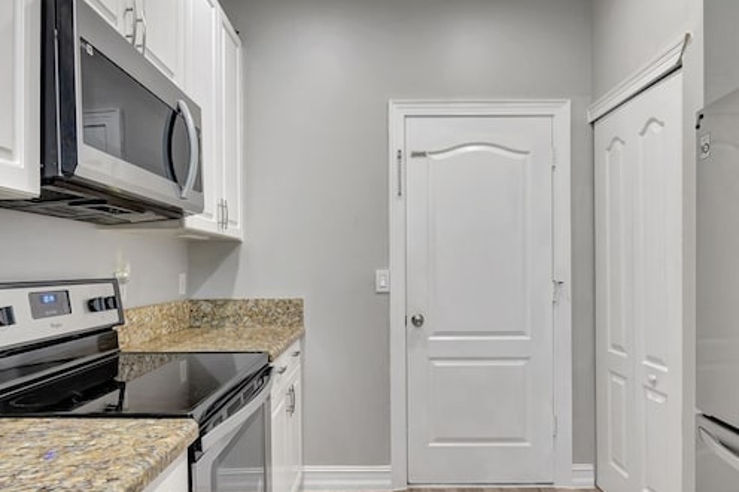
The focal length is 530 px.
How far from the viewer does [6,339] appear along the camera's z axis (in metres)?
1.36

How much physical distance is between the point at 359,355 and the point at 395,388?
27 centimetres

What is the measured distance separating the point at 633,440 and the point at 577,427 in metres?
0.48

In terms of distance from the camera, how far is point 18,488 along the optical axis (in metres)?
0.74

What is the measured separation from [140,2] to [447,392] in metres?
2.28

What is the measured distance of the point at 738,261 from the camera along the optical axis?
1437mm

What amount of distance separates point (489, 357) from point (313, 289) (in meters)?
1.04

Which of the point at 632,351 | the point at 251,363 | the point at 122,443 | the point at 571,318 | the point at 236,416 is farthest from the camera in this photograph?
the point at 571,318

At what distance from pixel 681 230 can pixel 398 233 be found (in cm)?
137

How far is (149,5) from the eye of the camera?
5.63 feet

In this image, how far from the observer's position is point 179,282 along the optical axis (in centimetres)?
282

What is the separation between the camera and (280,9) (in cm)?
299

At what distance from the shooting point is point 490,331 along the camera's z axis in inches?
114

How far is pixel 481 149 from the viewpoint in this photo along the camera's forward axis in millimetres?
2940

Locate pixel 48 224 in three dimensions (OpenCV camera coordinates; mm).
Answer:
(-1013, -67, 1706)

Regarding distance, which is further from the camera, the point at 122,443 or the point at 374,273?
the point at 374,273

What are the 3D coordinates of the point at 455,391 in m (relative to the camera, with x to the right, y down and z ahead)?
(0.47, 0.80, 2.89)

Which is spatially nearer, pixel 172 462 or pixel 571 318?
pixel 172 462

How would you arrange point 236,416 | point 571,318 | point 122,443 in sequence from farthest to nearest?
point 571,318
point 236,416
point 122,443

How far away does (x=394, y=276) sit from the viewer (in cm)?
291

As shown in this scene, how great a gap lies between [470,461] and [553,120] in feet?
6.34

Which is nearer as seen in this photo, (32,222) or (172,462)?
(172,462)

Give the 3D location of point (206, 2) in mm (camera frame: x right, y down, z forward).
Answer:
(-698, -1042, 2336)
